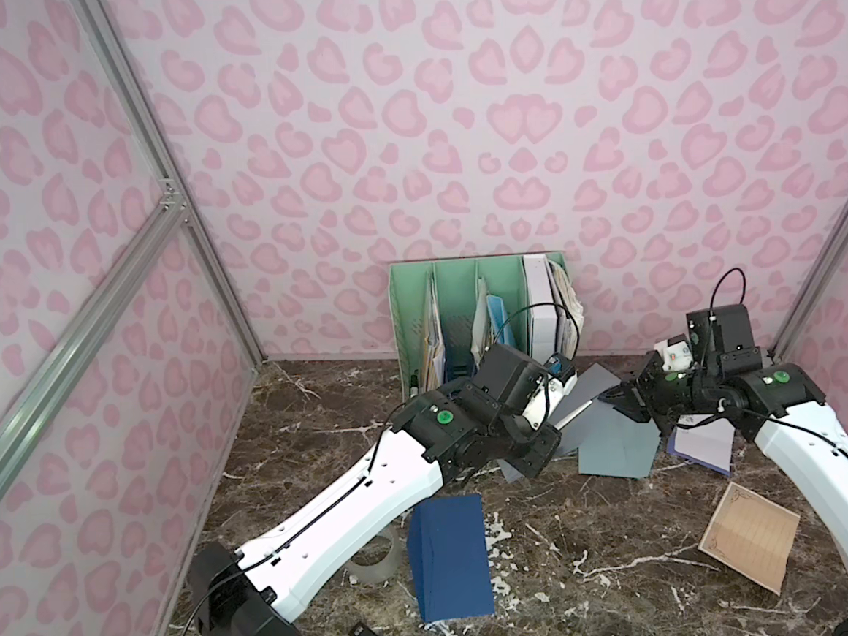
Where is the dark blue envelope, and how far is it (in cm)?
(451, 566), 92.1 cm
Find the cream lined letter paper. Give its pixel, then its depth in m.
(747, 532), 0.956 m
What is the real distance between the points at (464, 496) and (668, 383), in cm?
47.0
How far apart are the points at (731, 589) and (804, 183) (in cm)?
71.8
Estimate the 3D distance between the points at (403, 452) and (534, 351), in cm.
52.8
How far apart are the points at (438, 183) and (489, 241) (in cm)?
14.9
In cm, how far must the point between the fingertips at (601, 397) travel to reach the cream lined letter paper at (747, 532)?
40.8
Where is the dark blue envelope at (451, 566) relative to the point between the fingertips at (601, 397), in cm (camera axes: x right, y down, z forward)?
-22.7, 28.3, 13.0
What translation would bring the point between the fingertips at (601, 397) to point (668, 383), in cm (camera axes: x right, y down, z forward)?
6.1, -1.7, -11.0
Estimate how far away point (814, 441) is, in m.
0.510
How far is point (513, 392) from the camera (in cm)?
56.9
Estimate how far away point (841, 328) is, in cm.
106.9
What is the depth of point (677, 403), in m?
0.670
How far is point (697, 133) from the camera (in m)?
0.908
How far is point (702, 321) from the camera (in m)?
0.624
